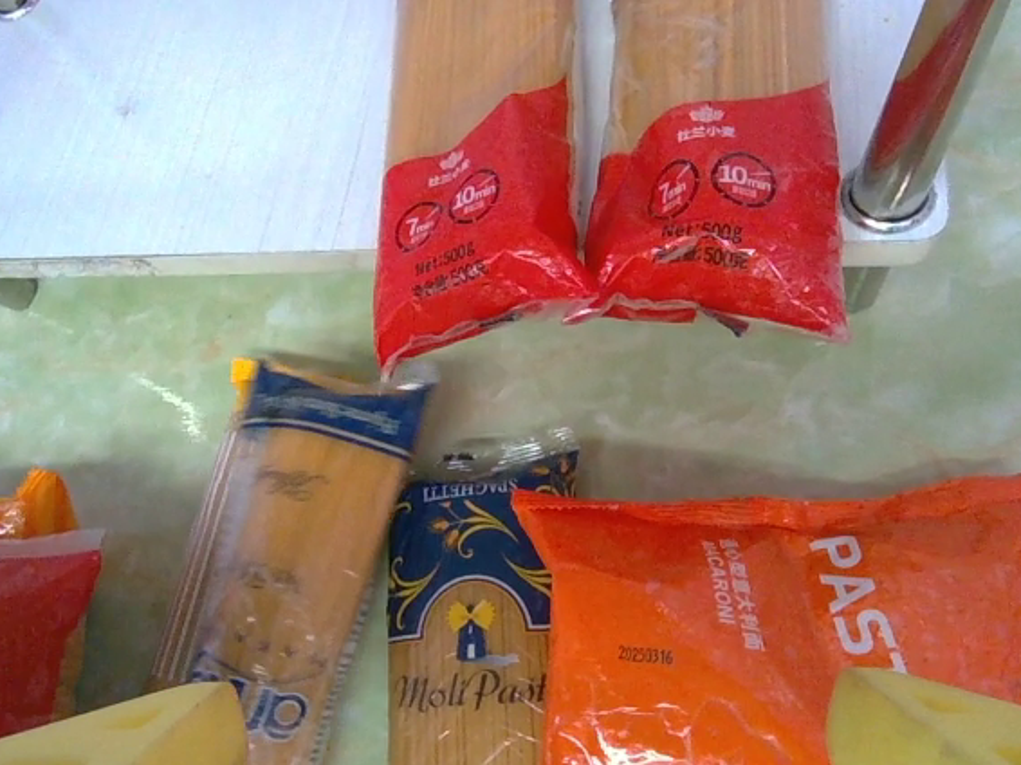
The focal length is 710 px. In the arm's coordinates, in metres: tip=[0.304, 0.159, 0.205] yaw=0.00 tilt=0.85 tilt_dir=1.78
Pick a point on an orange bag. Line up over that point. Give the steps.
Orange bag: pixel (711, 621)
Going straight down, the gripper lands at: (633, 716)
Error right in the picture ~ 0.025 m
Error up in the picture ~ 0.026 m
Picture right, in the arm's axes = (cos(yaw), sin(yaw)) = (cos(0.00), sin(0.00)) = (1.000, 0.000)
Picture up, in the arm's axes = (-sin(yaw), cos(yaw)) = (0.000, 1.000)
Move = error right * picture right + error up * picture up = 0.025 * (1.000, 0.000) + 0.026 * (0.000, 1.000) = (0.025, 0.026) m
Goal = tip + move = (0.304, 0.159) + (0.025, 0.026) = (0.329, 0.185) m
Distance to move = sqrt(0.025**2 + 0.026**2) = 0.036 m
Lined up before the move (within 0.02 m)? 0.036 >= 0.02, so no
